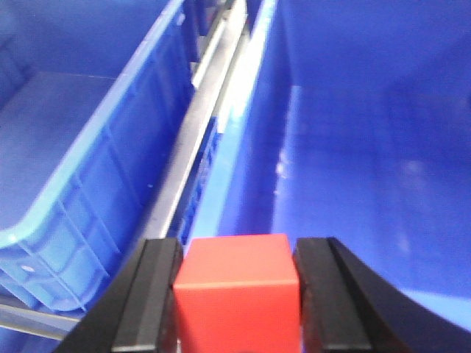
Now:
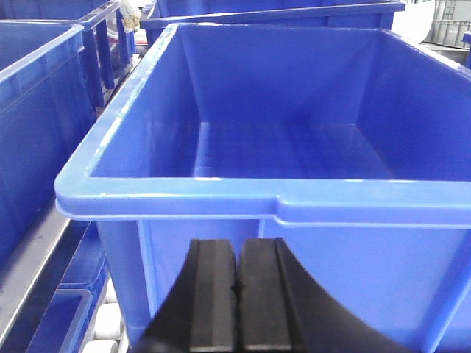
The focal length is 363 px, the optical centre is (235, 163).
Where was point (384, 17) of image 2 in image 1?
out of view
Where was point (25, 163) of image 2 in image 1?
[140, 151]
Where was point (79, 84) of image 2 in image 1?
[180, 55]
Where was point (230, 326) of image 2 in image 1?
on the gripper
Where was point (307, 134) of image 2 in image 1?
[407, 109]
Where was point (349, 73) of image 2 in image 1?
[470, 44]
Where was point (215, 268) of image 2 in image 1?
on the gripper
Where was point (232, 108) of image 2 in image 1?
[327, 73]
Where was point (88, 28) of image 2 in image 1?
out of view
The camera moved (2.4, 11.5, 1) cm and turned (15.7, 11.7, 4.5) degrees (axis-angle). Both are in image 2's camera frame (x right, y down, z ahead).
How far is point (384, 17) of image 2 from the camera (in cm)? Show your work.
Match in image 1: out of view, so can't triangulate
Estimated depth ≈ 65.7 cm
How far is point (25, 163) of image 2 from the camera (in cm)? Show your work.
Match in image 1: (140, 151)
Lens distortion: small
Without the rotation = (140, 151) rotated by (-15.7, -11.7, -4.5) degrees = (53, 267)
Disparity in y = 267 - 163 = 104 px
Pixels from centre = 267 - 163 = 104 px
Depth = (focal length · move down - pixels from centre · move ahead) / disparity = (363 · 11.5 - 104 · 1) / 104 = (4174.5 - 104) / 104 = 4070.5 / 104 = 39.1 cm
